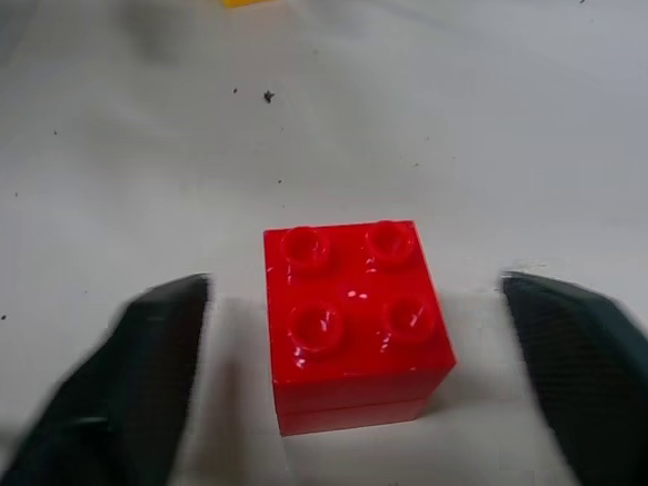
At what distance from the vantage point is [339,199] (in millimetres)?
146

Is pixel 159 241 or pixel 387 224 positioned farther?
pixel 159 241

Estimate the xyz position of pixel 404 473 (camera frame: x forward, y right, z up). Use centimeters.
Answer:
(10.1, 1.8, -5.2)

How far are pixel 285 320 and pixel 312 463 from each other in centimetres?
3.9

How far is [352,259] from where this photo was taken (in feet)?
0.310

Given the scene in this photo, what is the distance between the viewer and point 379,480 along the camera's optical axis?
10.0cm

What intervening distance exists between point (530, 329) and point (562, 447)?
0.87 inches

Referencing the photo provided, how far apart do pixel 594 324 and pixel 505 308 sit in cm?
4.5

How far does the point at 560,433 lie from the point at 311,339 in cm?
4.8

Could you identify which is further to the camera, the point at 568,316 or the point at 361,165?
the point at 361,165

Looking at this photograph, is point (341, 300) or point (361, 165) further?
point (361, 165)

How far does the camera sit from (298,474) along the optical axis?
3.91 inches

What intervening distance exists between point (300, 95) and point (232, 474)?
0.133m

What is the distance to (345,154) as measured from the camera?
0.158m

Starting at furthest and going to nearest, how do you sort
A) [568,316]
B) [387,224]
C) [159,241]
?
[159,241] > [387,224] > [568,316]

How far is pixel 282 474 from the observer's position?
99 millimetres

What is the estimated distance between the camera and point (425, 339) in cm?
8.4

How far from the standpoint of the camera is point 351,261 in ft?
0.309

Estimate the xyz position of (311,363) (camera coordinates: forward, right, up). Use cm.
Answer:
(8.2, -0.2, -2.2)

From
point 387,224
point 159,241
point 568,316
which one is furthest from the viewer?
point 159,241

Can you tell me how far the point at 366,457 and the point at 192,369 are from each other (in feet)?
0.153

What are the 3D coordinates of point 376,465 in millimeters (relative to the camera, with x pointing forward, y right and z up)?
(102, 12, -51)

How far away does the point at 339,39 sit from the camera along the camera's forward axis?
0.645ft
